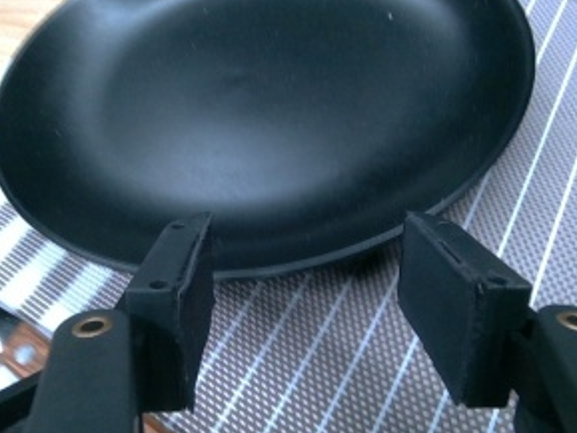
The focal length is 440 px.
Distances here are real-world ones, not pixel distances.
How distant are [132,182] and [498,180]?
141 millimetres

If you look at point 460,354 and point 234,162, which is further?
point 234,162

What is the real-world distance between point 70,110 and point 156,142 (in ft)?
0.15

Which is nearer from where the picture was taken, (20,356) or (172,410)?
(172,410)

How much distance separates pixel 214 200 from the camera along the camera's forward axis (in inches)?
6.52

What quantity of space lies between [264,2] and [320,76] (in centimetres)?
6.5

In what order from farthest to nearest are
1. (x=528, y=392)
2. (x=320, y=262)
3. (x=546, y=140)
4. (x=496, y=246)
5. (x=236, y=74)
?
(x=236, y=74) > (x=546, y=140) > (x=496, y=246) > (x=320, y=262) > (x=528, y=392)

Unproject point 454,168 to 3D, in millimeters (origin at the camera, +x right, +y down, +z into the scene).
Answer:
(55, -16, 146)

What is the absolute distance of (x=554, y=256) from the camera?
0.478 ft

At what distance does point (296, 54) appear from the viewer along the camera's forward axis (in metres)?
0.20

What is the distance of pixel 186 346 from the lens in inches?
2.89

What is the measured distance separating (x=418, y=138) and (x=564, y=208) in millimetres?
55

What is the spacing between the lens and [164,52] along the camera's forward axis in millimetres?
213

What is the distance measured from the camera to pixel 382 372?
0.431ft

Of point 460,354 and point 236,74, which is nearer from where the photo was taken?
point 460,354

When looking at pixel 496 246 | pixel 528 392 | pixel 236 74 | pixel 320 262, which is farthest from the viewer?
pixel 236 74

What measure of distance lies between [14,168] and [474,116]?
6.78 inches

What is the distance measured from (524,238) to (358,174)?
0.06m

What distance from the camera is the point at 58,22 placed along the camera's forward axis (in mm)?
205

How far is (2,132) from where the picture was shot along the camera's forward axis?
168 millimetres

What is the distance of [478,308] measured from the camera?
7.0 cm

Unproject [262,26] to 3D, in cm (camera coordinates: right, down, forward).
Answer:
(-1.3, -9.6, 21.8)

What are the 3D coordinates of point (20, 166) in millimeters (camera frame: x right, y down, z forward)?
(-103, -19, 163)
